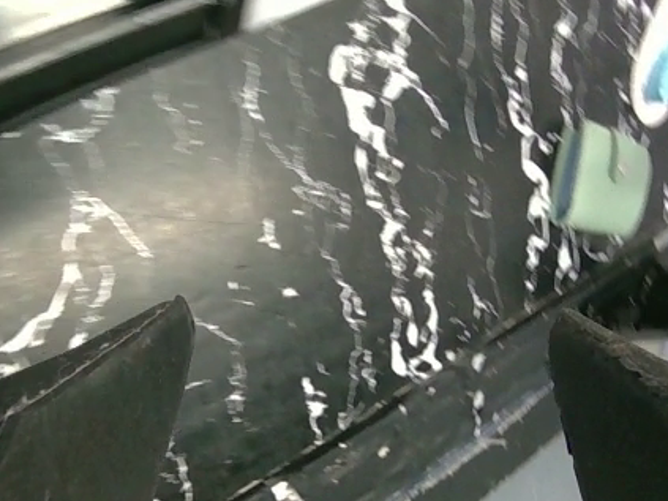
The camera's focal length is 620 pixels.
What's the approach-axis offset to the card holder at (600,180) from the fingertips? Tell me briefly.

0.252 metres more.

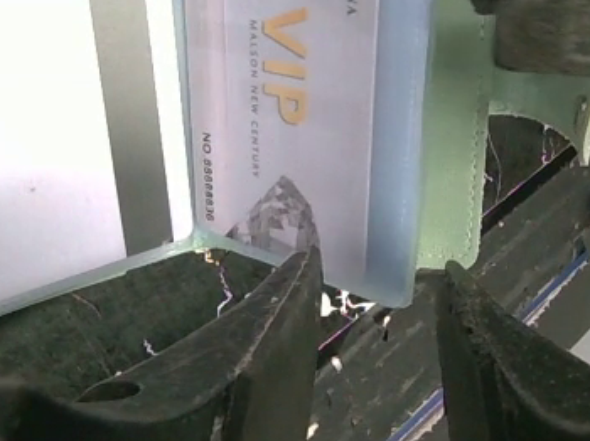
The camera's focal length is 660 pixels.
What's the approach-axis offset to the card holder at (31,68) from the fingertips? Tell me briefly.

0.024 metres more.

